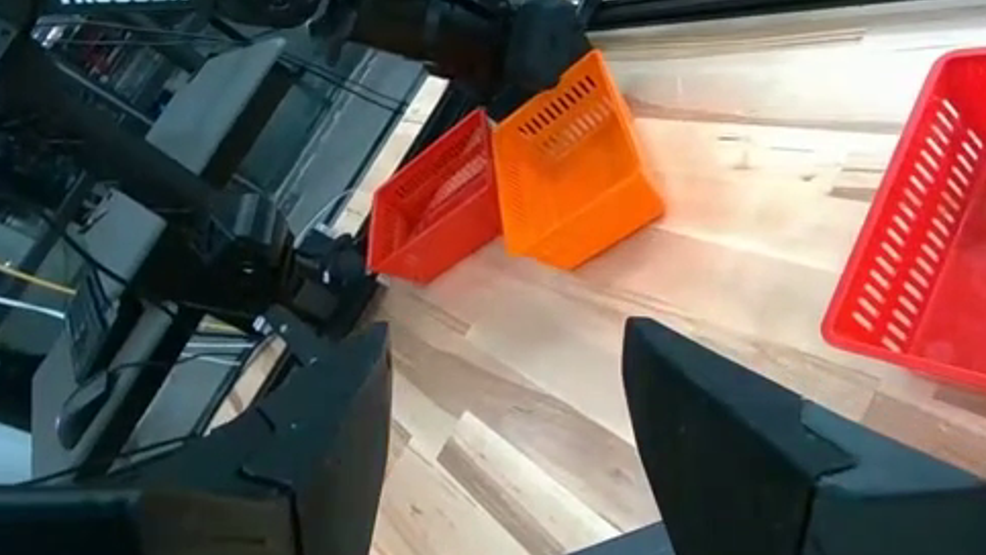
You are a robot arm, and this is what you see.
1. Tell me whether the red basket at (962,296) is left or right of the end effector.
Right.
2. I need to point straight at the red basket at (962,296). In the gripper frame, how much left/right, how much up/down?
Right 0.225 m / down 0.078 m.
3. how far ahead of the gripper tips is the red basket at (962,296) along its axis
0.179 m.
